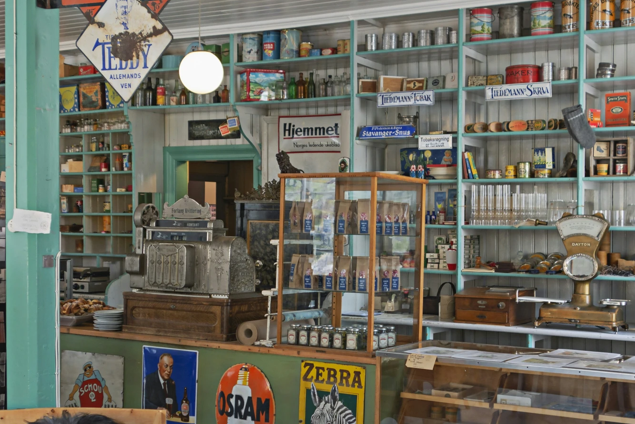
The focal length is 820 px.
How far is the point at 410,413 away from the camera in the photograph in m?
4.28

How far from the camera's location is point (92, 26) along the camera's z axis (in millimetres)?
3555

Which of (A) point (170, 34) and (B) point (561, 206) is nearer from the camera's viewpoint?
(A) point (170, 34)

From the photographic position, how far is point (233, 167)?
8922mm

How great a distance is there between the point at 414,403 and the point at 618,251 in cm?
285

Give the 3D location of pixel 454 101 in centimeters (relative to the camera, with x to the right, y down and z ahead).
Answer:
(116, -93, 700)

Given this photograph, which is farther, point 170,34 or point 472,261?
point 472,261

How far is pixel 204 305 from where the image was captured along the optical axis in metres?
5.02

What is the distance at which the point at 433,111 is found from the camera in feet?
23.5

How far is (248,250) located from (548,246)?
8.53 ft

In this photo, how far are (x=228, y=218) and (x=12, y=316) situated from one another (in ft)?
16.2

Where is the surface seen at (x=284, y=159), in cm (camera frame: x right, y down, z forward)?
(-27, -43, 692)

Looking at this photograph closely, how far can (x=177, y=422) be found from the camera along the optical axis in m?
4.98

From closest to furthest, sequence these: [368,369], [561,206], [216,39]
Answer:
[368,369]
[561,206]
[216,39]

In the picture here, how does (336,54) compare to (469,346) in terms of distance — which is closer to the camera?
(469,346)

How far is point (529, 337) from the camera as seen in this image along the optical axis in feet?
19.9

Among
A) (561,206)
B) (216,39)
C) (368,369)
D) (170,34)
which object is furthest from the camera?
(216,39)

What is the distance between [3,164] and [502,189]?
5.87 metres

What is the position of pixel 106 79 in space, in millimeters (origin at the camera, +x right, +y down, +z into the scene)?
(-855, -535, 3437)

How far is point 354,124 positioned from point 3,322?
3340mm

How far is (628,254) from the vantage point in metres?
6.29

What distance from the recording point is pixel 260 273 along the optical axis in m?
5.45

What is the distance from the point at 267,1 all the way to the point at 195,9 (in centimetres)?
67
